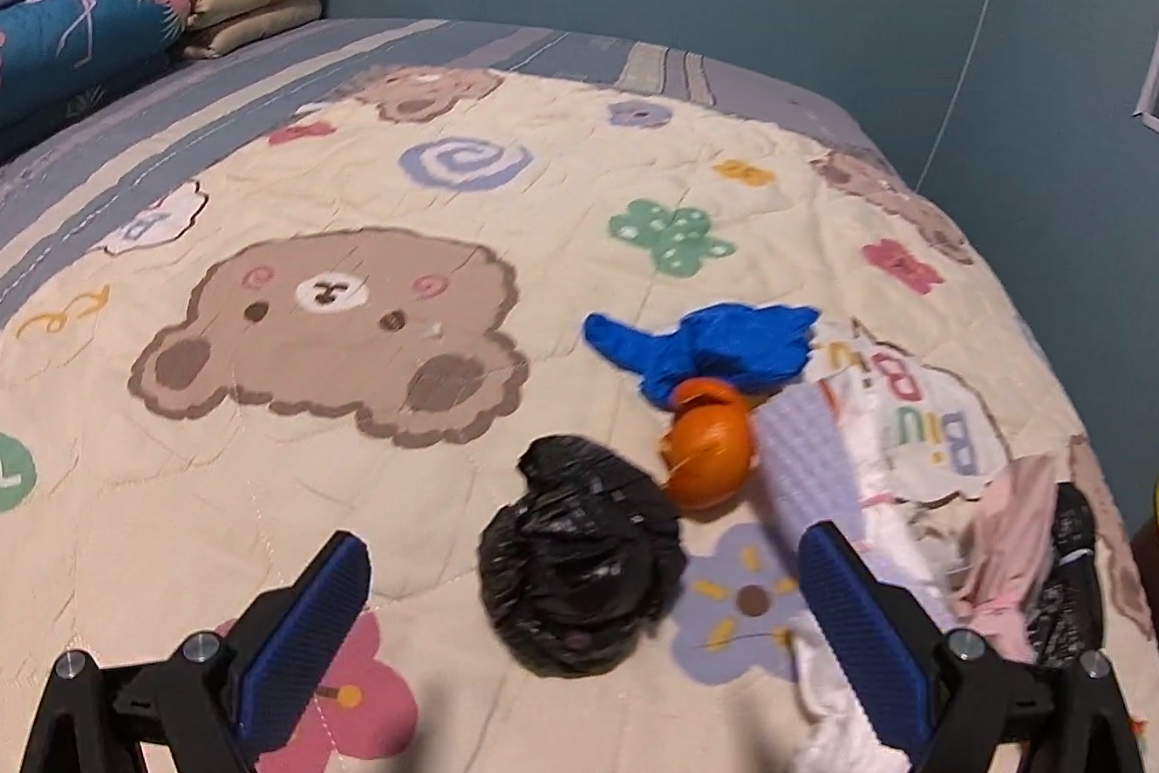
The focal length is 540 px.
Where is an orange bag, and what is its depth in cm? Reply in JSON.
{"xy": [707, 452], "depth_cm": 22.4}
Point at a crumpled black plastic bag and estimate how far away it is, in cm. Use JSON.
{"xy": [580, 568], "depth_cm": 16.0}
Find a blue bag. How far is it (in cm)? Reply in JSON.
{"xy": [710, 344], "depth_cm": 27.3}
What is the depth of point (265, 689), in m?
0.06
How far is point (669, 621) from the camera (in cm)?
19.2
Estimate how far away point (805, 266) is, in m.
0.39
